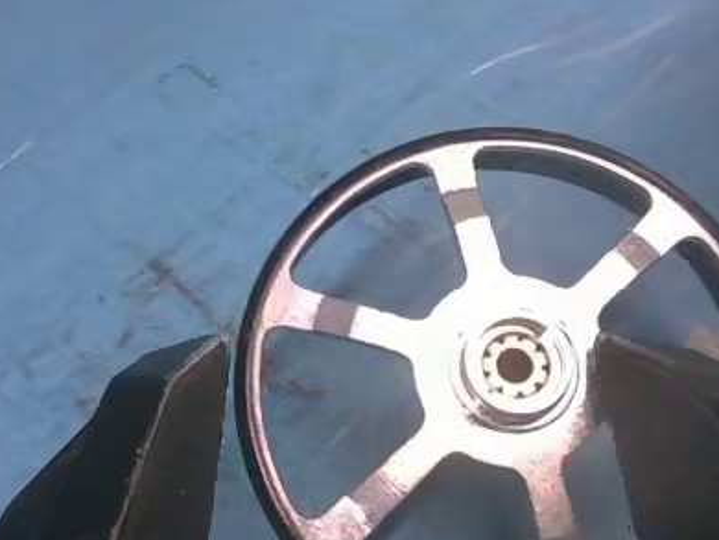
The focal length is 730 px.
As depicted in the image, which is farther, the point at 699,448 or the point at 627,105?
the point at 627,105

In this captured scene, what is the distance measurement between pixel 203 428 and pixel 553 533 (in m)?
0.055

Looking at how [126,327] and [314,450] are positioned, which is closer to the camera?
[314,450]

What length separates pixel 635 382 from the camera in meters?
0.094

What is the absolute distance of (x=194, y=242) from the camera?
6.82 inches

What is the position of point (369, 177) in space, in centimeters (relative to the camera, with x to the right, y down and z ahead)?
(0.2, -1.6, 13.0)

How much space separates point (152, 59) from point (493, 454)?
6.38 inches

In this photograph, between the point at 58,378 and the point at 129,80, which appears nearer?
the point at 58,378

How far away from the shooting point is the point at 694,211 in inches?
4.48

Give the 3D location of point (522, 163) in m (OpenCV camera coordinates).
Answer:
(0.029, -0.019, 0.131)

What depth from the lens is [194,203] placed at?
18.0 centimetres

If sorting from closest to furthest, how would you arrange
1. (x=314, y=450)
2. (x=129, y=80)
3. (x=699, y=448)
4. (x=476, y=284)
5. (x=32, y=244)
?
(x=699, y=448), (x=476, y=284), (x=314, y=450), (x=32, y=244), (x=129, y=80)

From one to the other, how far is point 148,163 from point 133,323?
0.165 ft

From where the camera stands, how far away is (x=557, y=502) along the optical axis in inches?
4.27

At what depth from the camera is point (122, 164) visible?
194 millimetres

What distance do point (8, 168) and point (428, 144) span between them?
0.438ft

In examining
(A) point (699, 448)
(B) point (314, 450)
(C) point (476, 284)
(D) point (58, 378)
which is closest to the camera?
(A) point (699, 448)

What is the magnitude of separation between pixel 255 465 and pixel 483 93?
0.373ft

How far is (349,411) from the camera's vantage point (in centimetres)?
13.9

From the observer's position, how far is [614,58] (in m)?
0.184

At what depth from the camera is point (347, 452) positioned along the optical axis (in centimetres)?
13.4

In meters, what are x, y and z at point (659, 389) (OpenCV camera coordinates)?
(0.035, 0.014, 0.087)

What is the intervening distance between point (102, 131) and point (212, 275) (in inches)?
2.58
